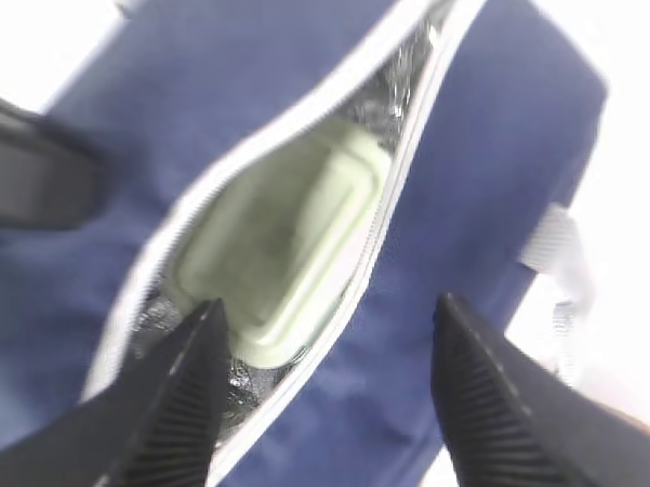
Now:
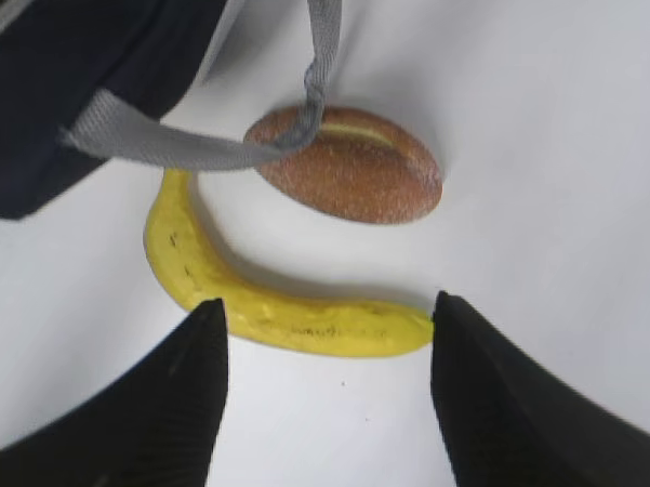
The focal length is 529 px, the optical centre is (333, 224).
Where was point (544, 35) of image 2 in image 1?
out of view
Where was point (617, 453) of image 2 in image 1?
on the gripper
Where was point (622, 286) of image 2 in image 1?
out of view
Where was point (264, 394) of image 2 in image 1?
out of view
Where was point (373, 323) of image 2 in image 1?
out of view
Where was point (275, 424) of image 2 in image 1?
out of view
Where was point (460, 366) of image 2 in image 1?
on the gripper
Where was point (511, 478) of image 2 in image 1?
on the gripper
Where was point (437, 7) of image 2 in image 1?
out of view
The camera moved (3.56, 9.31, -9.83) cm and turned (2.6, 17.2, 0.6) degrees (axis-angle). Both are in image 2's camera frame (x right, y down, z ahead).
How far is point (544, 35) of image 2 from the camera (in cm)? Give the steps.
In image 1: out of view, so can't triangulate
Depth: about 36.6 cm
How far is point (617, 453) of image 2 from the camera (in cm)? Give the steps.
In image 1: it moves with the camera, so can't triangulate
Depth: about 6.5 cm
